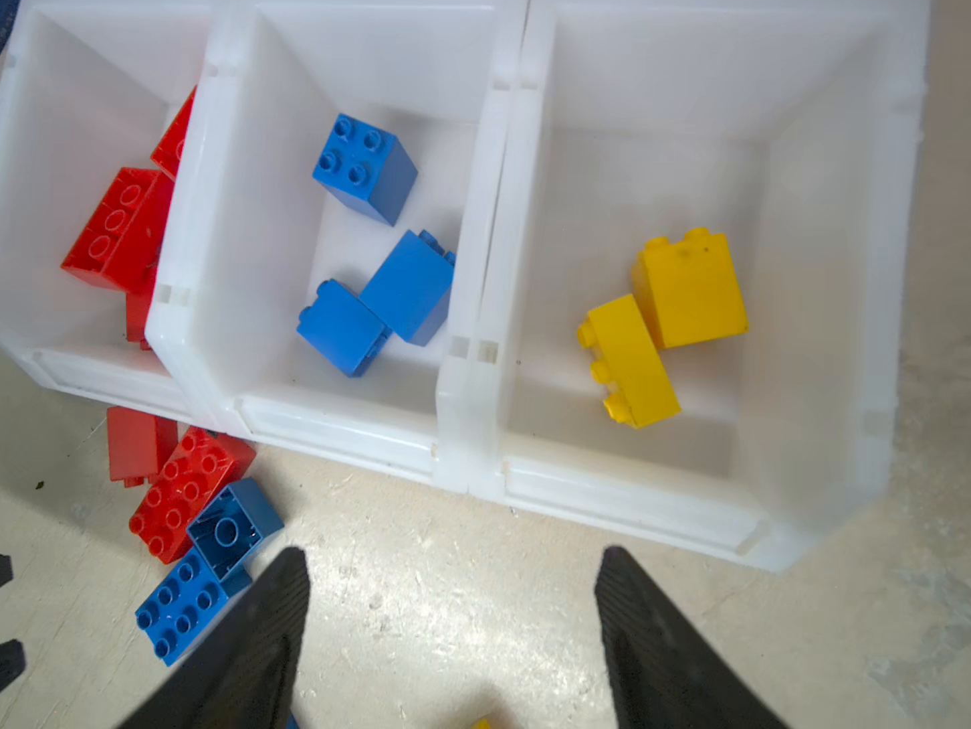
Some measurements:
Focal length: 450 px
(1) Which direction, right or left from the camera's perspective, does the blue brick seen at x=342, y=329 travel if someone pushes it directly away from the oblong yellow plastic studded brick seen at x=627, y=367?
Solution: left
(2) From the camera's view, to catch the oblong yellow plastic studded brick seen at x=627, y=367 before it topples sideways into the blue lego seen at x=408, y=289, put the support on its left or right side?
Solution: left
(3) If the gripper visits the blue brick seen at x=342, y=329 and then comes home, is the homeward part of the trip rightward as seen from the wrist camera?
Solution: yes
